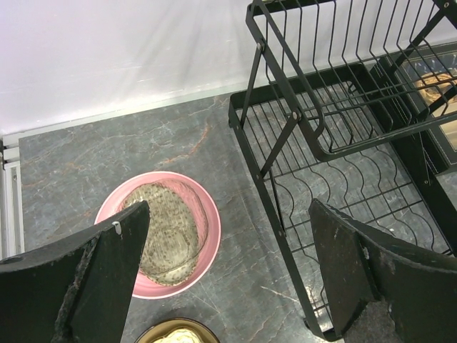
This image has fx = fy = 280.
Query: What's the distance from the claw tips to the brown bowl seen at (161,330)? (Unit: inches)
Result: about 12.0 inches
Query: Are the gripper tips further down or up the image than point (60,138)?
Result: down
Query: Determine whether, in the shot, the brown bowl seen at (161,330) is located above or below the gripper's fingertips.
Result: below
